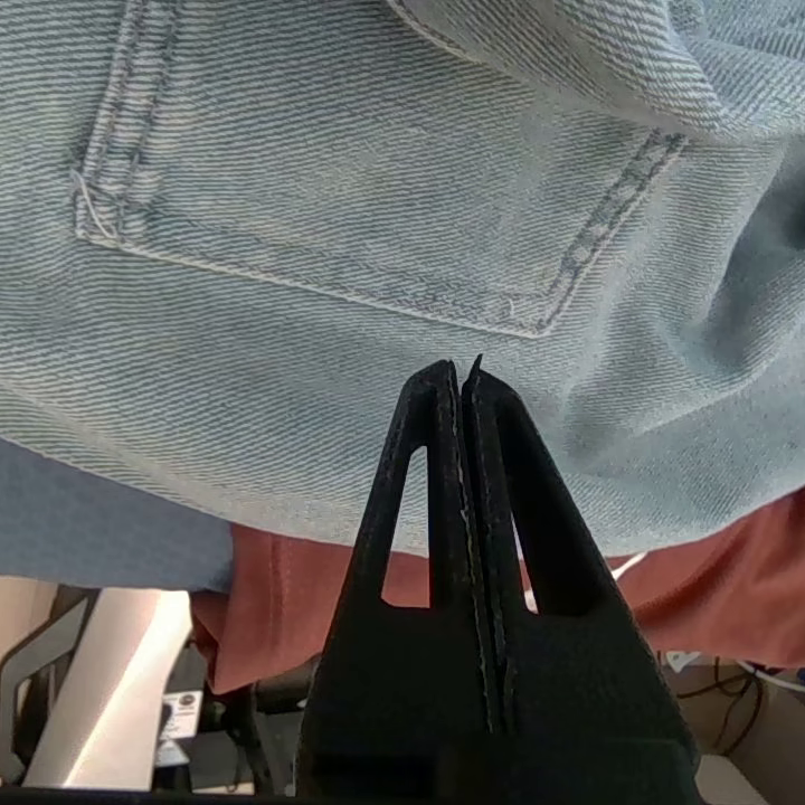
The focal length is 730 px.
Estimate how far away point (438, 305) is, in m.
0.171
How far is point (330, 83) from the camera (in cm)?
13.7
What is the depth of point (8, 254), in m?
0.134
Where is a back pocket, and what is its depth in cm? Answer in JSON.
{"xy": [327, 160], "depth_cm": 14.6}
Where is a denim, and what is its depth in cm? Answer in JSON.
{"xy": [138, 219], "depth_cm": 14.0}
